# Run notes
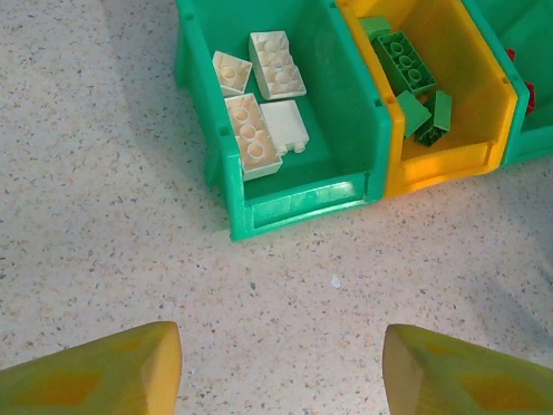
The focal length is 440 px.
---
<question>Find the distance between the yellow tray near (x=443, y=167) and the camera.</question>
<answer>Roughly 343 mm</answer>
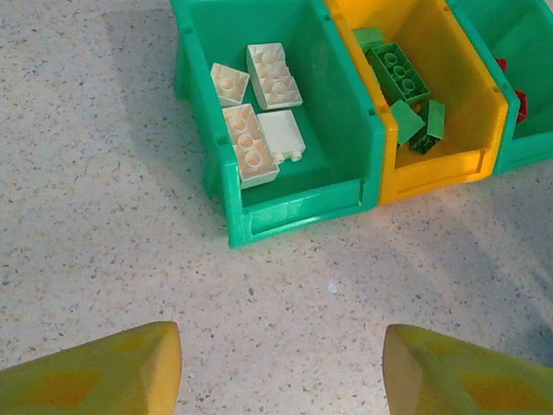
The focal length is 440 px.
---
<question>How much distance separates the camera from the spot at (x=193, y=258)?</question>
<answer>Roughly 317 mm</answer>
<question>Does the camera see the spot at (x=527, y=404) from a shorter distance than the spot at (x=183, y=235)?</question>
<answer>Yep</answer>
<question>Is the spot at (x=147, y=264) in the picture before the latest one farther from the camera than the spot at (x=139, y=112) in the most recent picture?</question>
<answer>Nope</answer>
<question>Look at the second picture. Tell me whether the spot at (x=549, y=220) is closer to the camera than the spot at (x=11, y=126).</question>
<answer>Nope</answer>
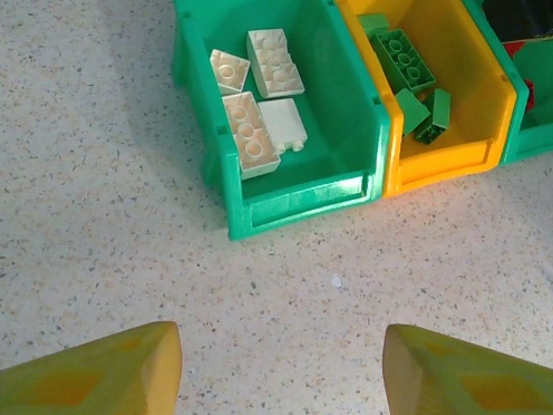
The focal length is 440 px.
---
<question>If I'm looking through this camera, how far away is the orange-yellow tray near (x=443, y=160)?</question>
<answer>Roughly 338 mm</answer>
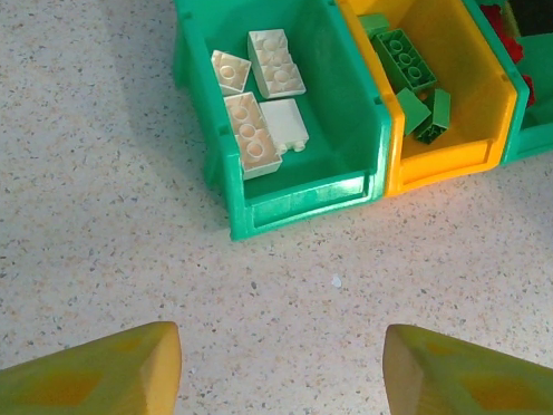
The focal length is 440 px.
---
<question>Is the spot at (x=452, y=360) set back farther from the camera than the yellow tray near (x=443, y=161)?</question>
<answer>Nope</answer>
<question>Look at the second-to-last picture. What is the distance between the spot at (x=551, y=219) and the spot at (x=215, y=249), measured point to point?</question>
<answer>Roughly 314 mm</answer>
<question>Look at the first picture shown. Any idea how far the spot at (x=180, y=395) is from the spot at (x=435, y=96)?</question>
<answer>Roughly 310 mm</answer>
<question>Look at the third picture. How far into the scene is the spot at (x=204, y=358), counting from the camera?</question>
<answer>Roughly 287 mm</answer>
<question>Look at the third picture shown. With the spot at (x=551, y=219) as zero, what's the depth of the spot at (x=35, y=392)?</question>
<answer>Roughly -336 mm</answer>
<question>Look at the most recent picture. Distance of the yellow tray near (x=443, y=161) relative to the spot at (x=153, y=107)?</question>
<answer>Roughly 232 mm</answer>
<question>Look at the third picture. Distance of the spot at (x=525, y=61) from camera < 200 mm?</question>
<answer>Nope</answer>
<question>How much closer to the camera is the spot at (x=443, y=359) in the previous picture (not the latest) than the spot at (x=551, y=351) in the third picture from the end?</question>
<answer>289 mm</answer>
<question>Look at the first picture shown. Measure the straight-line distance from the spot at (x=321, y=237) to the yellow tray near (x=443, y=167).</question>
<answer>Roughly 111 mm</answer>
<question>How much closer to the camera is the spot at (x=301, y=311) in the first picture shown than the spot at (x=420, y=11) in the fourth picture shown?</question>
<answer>72 mm</answer>
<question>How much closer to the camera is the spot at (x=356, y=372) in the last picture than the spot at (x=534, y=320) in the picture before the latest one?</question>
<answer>51 mm</answer>
